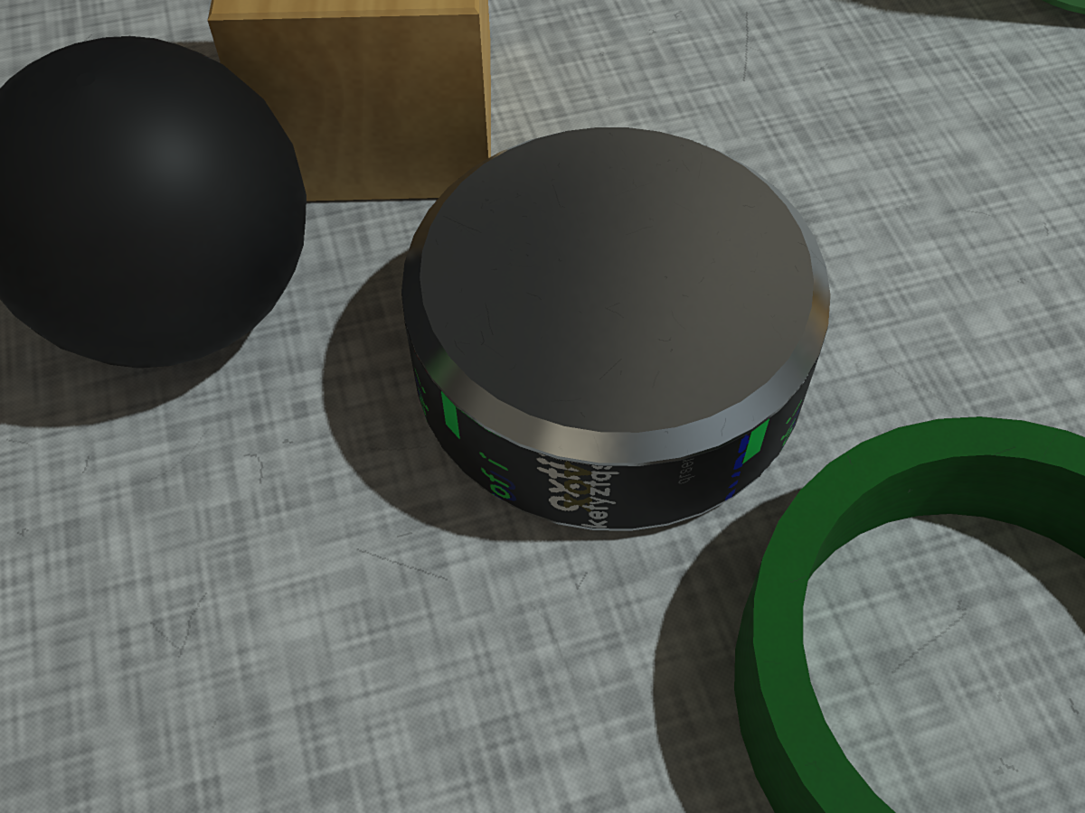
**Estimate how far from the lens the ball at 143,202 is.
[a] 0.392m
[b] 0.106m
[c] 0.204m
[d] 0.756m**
[c]

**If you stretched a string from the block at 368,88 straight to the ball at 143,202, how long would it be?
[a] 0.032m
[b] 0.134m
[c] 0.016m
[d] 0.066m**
[d]

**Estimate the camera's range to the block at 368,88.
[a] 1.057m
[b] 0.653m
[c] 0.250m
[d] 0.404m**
[c]

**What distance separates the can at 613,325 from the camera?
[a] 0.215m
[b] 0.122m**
[a]

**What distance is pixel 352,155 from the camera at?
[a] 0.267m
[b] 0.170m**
[a]

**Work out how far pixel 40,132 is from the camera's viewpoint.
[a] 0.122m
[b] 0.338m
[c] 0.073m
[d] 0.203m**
[d]

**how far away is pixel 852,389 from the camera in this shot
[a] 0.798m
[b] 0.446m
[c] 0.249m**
[c]

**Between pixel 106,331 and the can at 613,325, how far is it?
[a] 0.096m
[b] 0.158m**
[a]

